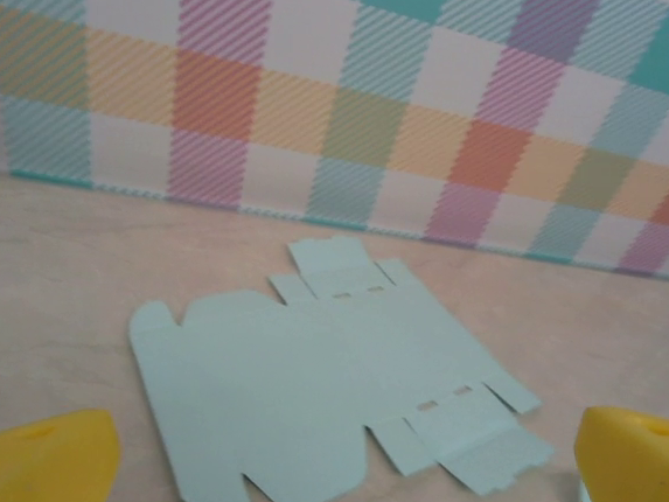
the spot at (x=12, y=107) camera depth: 49.5 centimetres
viewer distance to the spot at (x=385, y=194): 61.3 centimetres
camera range gap the spot at (x=661, y=355) over the spot at (x=19, y=465): 47.9 centimetres
deeper of the spot at (x=213, y=192) and the spot at (x=350, y=446): the spot at (x=213, y=192)
the spot at (x=586, y=151) distance from viewpoint: 61.3 centimetres
direct distance the spot at (x=350, y=446)–the spot at (x=385, y=194): 35.6 centimetres
